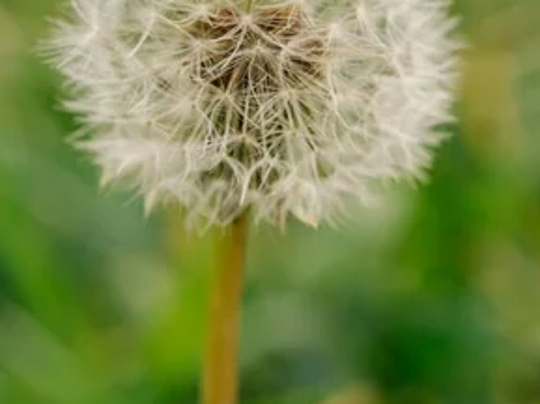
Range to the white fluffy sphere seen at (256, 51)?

Close to 0.217 m.

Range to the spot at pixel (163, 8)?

Close to 0.226 m.

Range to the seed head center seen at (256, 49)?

Close to 0.217 m.

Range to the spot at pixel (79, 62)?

Close to 0.229 m.

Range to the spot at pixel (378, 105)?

Close to 0.225 m.

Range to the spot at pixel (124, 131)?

Close to 0.227 m.

